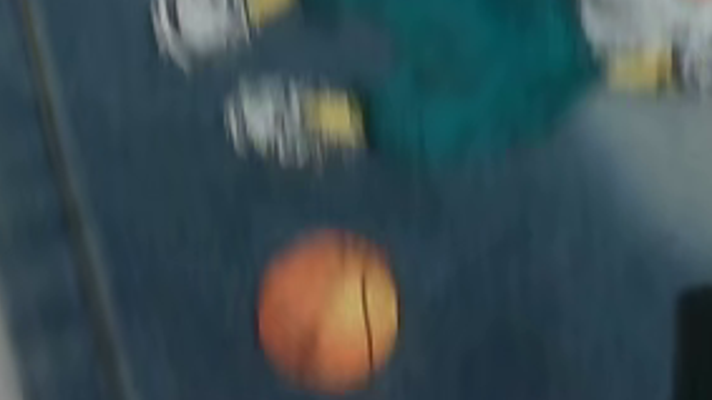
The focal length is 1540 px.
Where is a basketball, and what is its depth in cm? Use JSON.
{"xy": [330, 310], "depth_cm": 25.6}
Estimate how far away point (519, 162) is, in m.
0.267
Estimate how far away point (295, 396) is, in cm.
25.3
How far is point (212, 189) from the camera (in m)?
0.256
